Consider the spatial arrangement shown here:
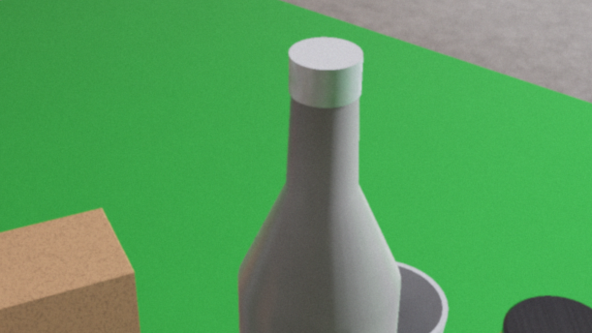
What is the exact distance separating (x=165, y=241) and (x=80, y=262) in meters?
0.177

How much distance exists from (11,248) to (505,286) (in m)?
0.365

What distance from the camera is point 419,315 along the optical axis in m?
0.574

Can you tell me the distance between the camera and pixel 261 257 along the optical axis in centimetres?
41.7

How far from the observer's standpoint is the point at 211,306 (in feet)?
2.296

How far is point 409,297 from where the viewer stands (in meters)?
0.577

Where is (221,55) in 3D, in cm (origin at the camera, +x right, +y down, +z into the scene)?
(-8.4, -12.5, 105.6)

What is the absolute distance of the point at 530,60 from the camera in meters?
2.688

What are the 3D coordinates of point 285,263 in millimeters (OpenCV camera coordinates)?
(-5, 42, 406)

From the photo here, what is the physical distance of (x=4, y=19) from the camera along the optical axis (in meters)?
1.132

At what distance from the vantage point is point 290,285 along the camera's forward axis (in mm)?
406

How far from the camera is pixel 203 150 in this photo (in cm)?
88.5

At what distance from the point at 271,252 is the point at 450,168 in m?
0.477

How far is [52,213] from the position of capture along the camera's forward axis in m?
0.797

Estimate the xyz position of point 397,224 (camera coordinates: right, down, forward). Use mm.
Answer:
(86, 48, 789)
